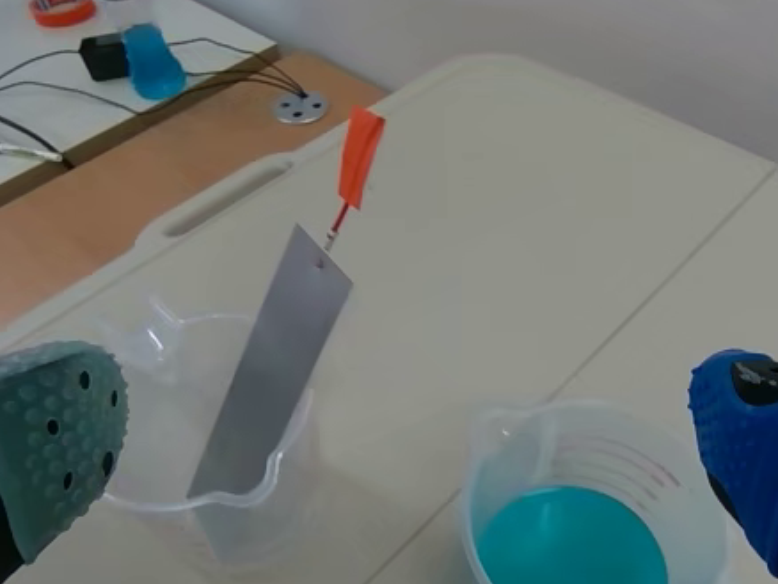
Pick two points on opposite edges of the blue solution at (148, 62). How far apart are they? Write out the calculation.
True span ≈ 6.0 cm
Edge pixels: (130, 72), (171, 51)
Apparent span = sqrt((171 - 130)^2 + (72 - 51)^2) = 46 px
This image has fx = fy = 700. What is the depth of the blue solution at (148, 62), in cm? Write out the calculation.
Distance from the camera = focal length * true span / apparent span = 700 * 6.0 / 46 = 91.3 cm
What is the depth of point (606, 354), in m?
0.38
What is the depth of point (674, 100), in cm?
66.5
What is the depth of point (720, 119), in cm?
64.4
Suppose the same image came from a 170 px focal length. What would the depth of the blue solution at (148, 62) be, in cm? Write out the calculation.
Distance from the camera = focal length * true span / apparent span = 170 * 6.0 / 46 = 22.2 cm
